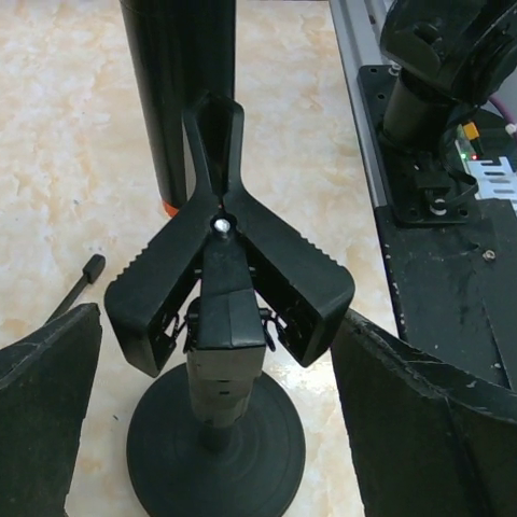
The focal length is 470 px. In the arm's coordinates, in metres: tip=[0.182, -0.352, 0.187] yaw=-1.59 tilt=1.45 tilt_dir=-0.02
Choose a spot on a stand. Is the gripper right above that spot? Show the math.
Stand: pixel (215, 447)
Going straight down, the gripper lands at: (211, 318)
Offset right in the picture ~ -0.004 m
Offset up in the picture ~ -0.008 m
Picture right, in the arm's axes = (cos(yaw), sin(yaw)) = (cos(-1.59), sin(-1.59)) = (-0.019, -1.000)
Picture up, in the arm's axes = (-sin(yaw), cos(yaw)) = (1.000, -0.019)
Move = offset right * picture right + offset up * picture up = -0.004 * (-0.019, -1.000) + (-0.008) * (1.000, -0.019) = (-0.008, 0.004) m
New position = tip + move = (0.182, -0.352) + (-0.008, 0.004) = (0.174, -0.348) m
Distance to move = sqrt((-0.008)**2 + 0.004**2) = 0.009 m
Lined up (within 0.02 m)? 0.009 < 0.02, so yes
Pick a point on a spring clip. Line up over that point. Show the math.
Spring clip: pixel (220, 275)
Going straight down, the gripper lands at: (211, 318)
Offset right in the picture ~ 0.004 m
Offset up in the picture ~ -0.015 m, after correcting for the viewing angle (in raw pixels, the point is above the landing spot)
Picture right, in the arm's axes = (cos(yaw), sin(yaw)) = (cos(-1.59), sin(-1.59)) = (-0.019, -1.000)
Picture up, in the arm's axes = (-sin(yaw), cos(yaw)) = (1.000, -0.019)
Move = offset right * picture right + offset up * picture up = 0.004 * (-0.019, -1.000) + (-0.015) * (1.000, -0.019) = (-0.015, -0.004) m
New position = tip + move = (0.182, -0.352) + (-0.015, -0.004) = (0.167, -0.356) m
Distance to move = sqrt((-0.015)**2 + (-0.004)**2) = 0.016 m
Lined up before moving (within 0.02 m)? 0.016 < 0.02, so yes
